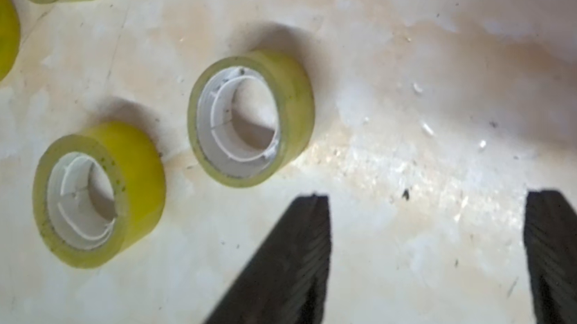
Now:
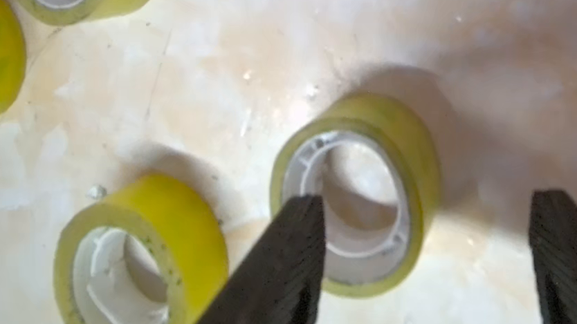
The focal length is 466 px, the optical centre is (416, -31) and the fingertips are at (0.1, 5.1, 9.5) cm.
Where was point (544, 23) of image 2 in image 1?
out of view
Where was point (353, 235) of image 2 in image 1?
[249, 149]
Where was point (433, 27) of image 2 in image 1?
out of view
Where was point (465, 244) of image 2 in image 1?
[331, 155]
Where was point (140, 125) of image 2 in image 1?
[103, 83]
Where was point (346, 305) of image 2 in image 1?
[234, 192]
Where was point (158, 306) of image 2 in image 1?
[109, 220]
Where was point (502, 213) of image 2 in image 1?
[358, 131]
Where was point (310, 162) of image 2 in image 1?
[217, 94]
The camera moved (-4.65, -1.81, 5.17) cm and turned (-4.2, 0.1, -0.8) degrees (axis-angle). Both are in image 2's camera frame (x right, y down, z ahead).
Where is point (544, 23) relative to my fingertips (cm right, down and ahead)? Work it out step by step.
Match in image 1: out of view, so can't triangulate
Estimated depth: about 11.9 cm
Right of the camera = (x - centre x) * depth / focal length = (544 - 416) * 11.9 / 466 = 3.3 cm
Down from the camera = (y - centre y) * depth / focal length = (23 - (-31)) * 11.9 / 466 = 1.4 cm
From the fingertips = (right, down, depth) - fingertips = (3.3, 1.4, 11.9) - (0.1, 5.1, 9.5) = (3.2, -3.7, 2.4) cm
Between the fingers? no
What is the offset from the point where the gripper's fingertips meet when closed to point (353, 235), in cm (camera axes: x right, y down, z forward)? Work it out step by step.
Match in image 1: (249, 149)
Lens distortion: small
With the camera's turn undone = (249, 149) rotated by (4.2, -0.1, 0.8) degrees = (250, 109)
Parallax in y = 109 - 235 = -126 px
Pixels from centre = 109 - (-31) = 140 px
Depth = (focal length * move down - pixels from centre * move ahead) / parallax = (466 * (-1.81) - 140 * 5.17) / (-126) = (-843.46 - 723.8) / (-126) = -1567.26 / (-126) = 12.4 cm
Right of the camera: about -1.7 cm
Down from the camera: about 6.6 cm
From the fingertips = (right, down, depth) - fingertips = (-1.7, 6.6, 12.4) - (0.1, 5.1, 9.5) = (-1.8, 1.5, 2.9) cm
Between the fingers? no
